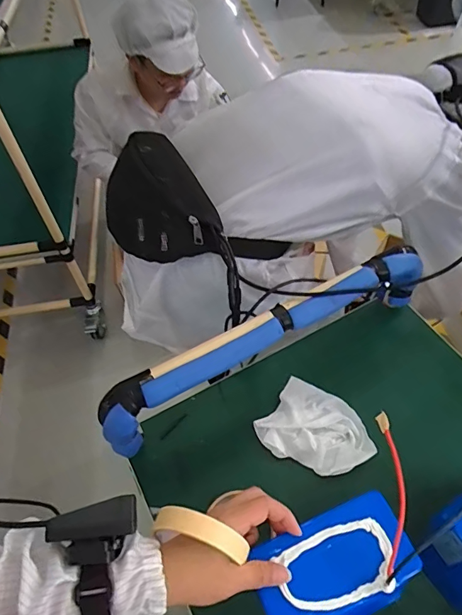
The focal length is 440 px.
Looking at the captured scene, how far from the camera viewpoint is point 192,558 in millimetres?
357

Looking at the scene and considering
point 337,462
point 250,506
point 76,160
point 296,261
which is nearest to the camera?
point 250,506

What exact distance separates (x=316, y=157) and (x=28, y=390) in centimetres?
129.3

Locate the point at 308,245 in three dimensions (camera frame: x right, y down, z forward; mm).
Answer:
(131, -105, 740)

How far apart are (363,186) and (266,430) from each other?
37.6 centimetres

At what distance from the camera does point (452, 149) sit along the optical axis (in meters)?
0.678

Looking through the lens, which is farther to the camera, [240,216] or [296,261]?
[296,261]

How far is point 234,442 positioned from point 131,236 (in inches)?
12.99

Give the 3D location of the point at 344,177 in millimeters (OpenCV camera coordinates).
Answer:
(163, -186, 627)

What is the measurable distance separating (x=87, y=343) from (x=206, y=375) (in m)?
1.110

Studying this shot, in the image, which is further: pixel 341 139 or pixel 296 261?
pixel 296 261

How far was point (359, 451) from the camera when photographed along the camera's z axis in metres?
0.571

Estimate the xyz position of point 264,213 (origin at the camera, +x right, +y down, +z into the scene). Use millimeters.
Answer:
(46, -131, 611)

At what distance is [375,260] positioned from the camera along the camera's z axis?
1.991 ft

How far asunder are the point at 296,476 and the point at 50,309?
1131 mm

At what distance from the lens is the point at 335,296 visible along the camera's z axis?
0.566m

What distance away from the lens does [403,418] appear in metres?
0.646

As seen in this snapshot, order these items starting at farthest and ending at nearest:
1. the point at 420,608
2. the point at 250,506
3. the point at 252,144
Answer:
the point at 252,144, the point at 420,608, the point at 250,506

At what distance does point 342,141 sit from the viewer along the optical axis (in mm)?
616

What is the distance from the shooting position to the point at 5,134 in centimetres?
103.3

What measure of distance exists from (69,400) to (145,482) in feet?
3.429

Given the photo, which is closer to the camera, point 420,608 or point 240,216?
point 420,608

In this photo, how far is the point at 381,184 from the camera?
64.6cm
